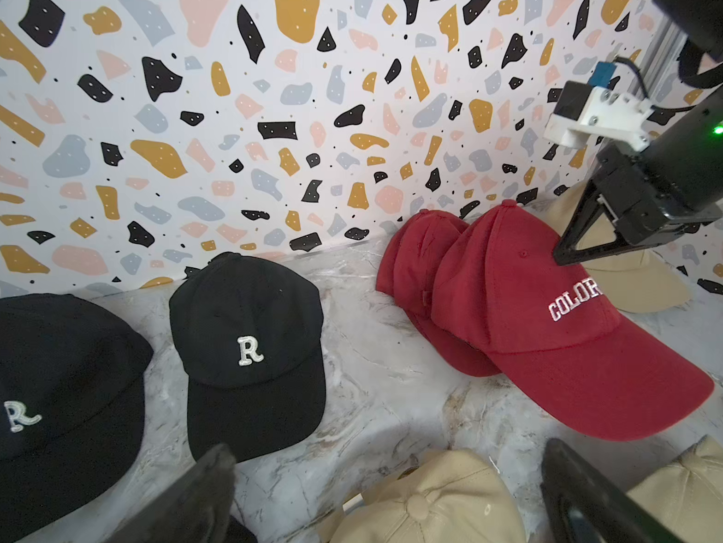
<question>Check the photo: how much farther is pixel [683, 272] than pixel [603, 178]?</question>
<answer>13.6 inches</answer>
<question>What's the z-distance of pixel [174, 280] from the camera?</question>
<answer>21.9 inches</answer>
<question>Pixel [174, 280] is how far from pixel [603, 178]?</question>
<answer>23.9 inches</answer>
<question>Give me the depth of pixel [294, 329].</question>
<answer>15.9 inches</answer>
